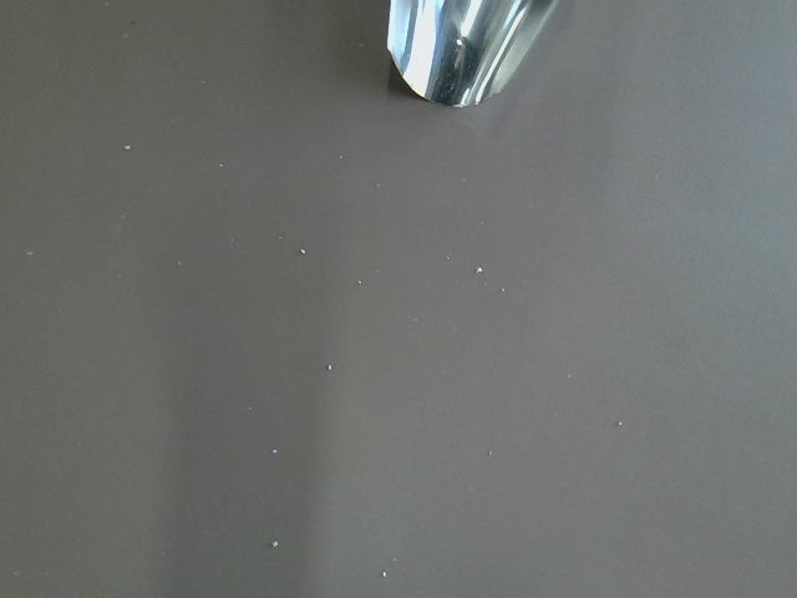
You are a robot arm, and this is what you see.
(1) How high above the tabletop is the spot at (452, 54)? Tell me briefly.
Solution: Its height is 0.6 inches.
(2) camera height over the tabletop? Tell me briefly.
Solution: It's 13.2 inches up.
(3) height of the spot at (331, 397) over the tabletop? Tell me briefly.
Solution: It's 0.0 inches up.
